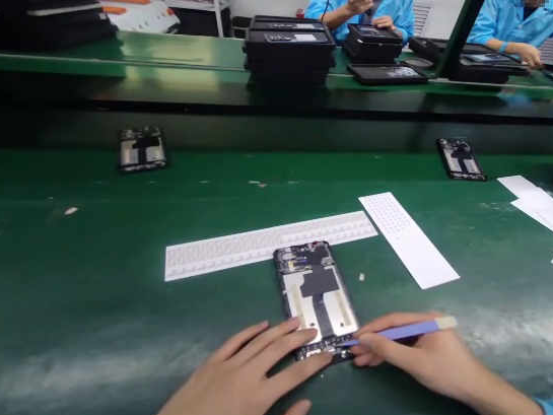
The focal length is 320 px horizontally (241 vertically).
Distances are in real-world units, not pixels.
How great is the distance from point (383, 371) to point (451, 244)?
0.222m

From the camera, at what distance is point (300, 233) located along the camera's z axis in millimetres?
482

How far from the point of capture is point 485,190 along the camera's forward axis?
0.526m

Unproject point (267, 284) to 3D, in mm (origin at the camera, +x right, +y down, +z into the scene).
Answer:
(-4, 118, 429)

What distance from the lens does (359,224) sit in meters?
0.487

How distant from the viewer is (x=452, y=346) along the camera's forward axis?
309mm

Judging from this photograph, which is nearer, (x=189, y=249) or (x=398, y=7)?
(x=189, y=249)

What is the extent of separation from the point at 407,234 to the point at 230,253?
9.82 inches

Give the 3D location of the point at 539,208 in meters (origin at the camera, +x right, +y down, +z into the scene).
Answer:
(0.458, 0.011, 0.489)

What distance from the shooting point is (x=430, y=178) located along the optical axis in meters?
0.557

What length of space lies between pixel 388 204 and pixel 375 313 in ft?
0.692

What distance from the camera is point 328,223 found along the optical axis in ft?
1.614

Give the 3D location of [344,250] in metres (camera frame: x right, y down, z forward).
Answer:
(0.097, 0.077, 0.455)

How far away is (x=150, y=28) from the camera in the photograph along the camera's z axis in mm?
1327

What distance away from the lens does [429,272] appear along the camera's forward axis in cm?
42.3

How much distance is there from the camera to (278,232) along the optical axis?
1.585 feet

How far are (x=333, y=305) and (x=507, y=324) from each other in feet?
0.687

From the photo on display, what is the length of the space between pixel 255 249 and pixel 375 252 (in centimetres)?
16.3

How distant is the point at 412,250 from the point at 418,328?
15.6 cm

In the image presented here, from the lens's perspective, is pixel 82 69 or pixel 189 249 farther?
pixel 82 69
